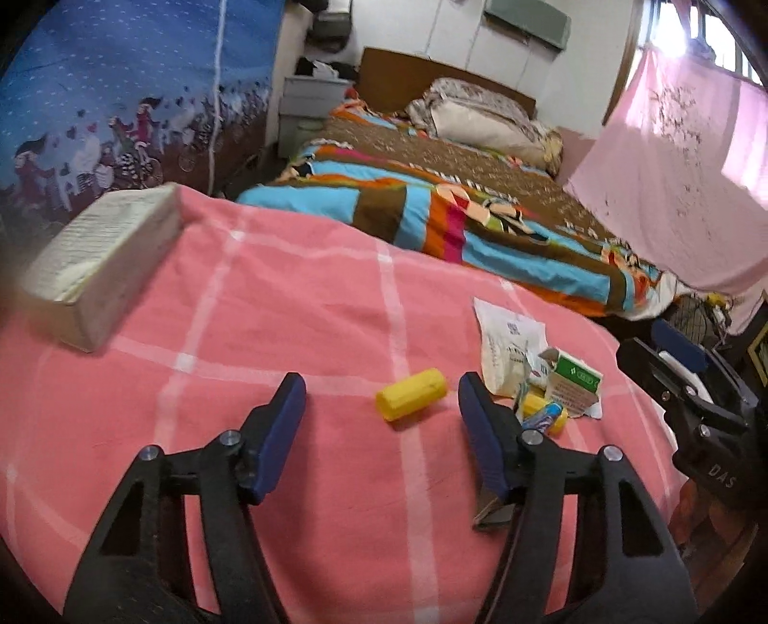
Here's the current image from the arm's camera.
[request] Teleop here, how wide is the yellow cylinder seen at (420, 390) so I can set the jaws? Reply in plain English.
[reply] In reality, the yellow cylinder seen at (420, 390) is 1.4cm wide.
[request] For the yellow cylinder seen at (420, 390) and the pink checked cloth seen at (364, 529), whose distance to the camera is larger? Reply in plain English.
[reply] Ranking the yellow cylinder seen at (420, 390) and the pink checked cloth seen at (364, 529) by depth, the farther comes out as the yellow cylinder.
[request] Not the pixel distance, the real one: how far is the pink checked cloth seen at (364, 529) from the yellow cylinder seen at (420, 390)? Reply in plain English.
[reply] distance from the pink checked cloth seen at (364, 529) to the yellow cylinder seen at (420, 390) is roughly 6.1cm
